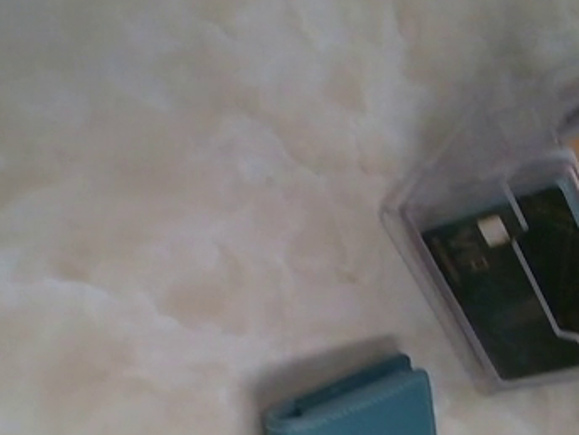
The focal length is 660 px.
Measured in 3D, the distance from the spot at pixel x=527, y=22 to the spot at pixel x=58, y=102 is 26 cm.
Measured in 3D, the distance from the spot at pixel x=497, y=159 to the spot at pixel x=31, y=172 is 18 cm.
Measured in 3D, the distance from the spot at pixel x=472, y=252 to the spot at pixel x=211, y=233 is 11 cm.
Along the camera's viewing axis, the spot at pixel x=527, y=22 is 35 cm out.
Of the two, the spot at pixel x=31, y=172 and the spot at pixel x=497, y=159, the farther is the spot at pixel x=497, y=159.
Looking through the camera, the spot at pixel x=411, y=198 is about 28 cm away.
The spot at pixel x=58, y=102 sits 19 cm from the camera.
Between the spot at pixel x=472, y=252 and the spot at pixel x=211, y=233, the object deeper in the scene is the spot at pixel x=472, y=252.
